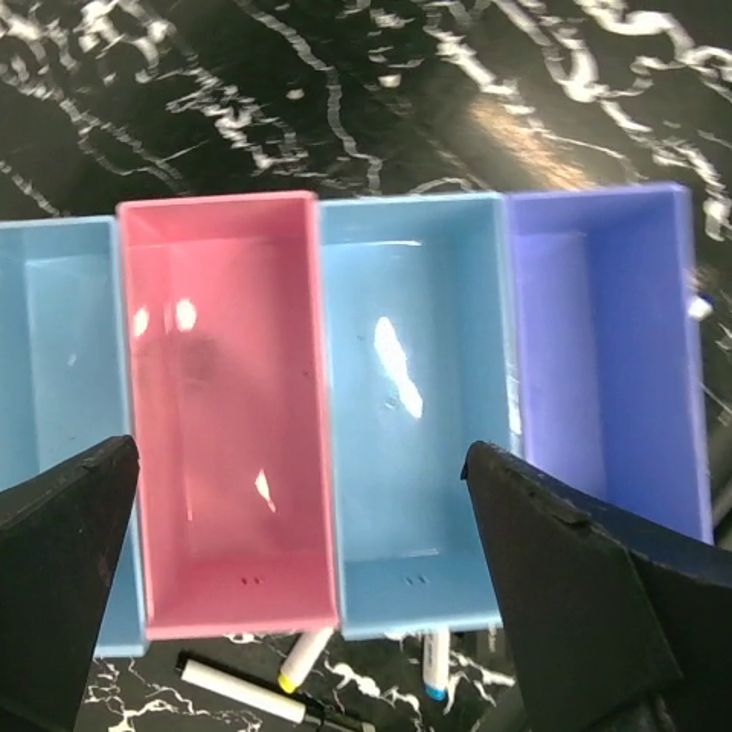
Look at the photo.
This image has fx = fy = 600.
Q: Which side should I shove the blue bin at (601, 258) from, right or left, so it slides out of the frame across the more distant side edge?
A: Right.
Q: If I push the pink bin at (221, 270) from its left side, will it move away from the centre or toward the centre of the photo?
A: Toward the centre.
